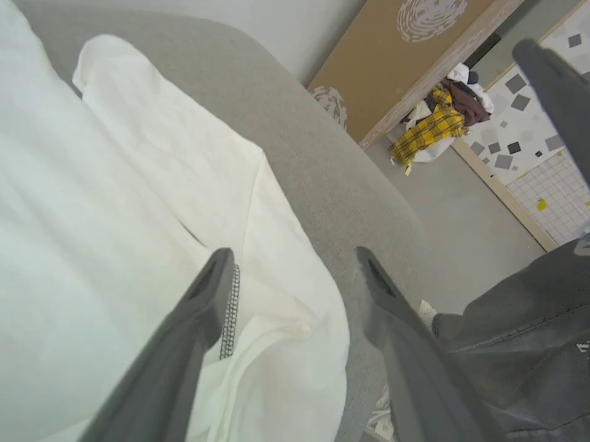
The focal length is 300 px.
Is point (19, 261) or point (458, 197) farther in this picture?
point (458, 197)

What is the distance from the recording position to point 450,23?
2.252ft

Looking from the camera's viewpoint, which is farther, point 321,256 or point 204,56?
point 204,56

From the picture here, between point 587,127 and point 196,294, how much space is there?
0.516ft

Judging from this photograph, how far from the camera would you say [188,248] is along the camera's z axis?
7.60 inches

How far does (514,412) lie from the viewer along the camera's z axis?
449 millimetres

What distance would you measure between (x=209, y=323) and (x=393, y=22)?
0.91 meters

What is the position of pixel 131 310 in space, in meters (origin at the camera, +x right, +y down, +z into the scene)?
(-0.085, 0.047, 0.160)

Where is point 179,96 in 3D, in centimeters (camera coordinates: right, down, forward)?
(-10.6, -11.4, 27.4)

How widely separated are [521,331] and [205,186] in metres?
0.70

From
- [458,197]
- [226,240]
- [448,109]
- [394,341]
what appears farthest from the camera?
[458,197]

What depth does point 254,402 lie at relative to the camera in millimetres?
167

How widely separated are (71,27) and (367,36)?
2.435 feet

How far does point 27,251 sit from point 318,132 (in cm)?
31.8

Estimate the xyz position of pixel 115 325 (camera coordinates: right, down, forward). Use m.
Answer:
(-0.090, 0.052, 0.153)

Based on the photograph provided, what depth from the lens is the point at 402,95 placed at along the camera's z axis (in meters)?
0.81

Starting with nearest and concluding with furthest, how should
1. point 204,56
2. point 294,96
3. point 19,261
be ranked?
point 19,261
point 204,56
point 294,96

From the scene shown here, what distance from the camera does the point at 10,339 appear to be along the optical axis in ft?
0.42

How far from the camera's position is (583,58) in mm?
1540

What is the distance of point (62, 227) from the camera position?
0.529ft

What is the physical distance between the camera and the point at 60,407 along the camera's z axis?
0.420 ft

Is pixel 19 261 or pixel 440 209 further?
pixel 440 209

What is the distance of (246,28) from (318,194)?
52.4 centimetres
